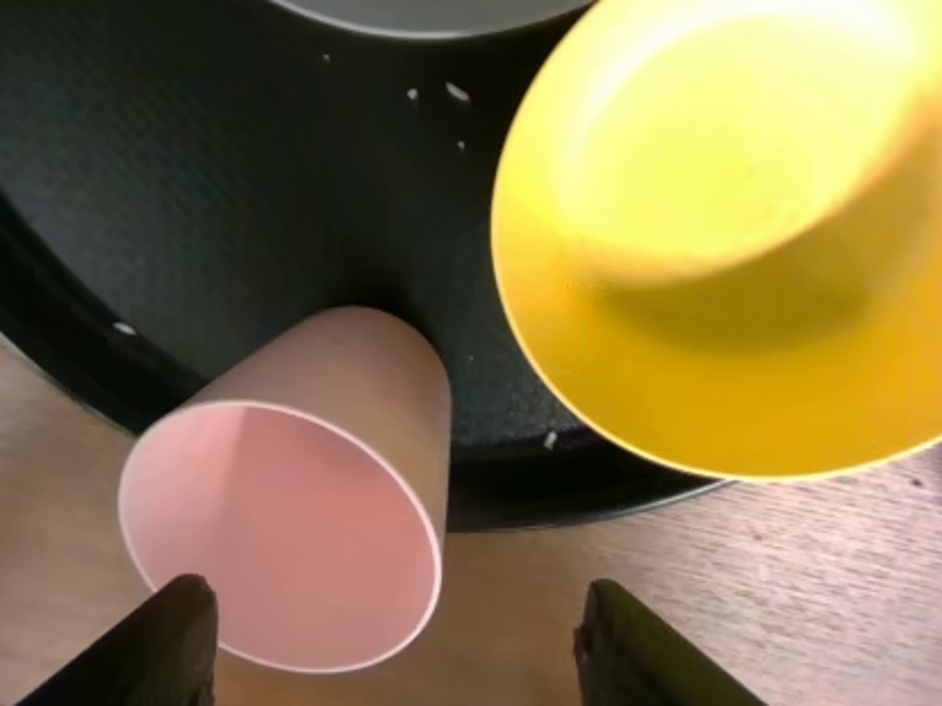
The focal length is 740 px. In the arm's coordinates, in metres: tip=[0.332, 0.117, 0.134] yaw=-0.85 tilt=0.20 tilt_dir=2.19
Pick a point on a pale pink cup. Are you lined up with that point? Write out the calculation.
Pale pink cup: at (285, 481)
Going straight down, the gripper lands at: (487, 282)
Gap right in the image: about -0.053 m
Gap up in the image: about -0.053 m
Image right, in the arm's axes = (cos(yaw), sin(yaw)) = (cos(-0.85), sin(-0.85)) = (0.660, -0.751)
Image up, in the arm's axes = (-sin(yaw), cos(yaw)) = (0.751, 0.660)
Move = gap right * image right + gap up * image up = -0.053 * (0.660, -0.751) + (-0.053) * (0.751, 0.660) = (-0.075, 0.005) m
Target = tip + move = (0.332, 0.117) + (-0.075, 0.005) = (0.257, 0.122) m
Distance to move = sqrt((-0.075)^2 + 0.005^2) = 0.075 m
Lined up (within 0.02 m)? 0.075 >= 0.02, so no
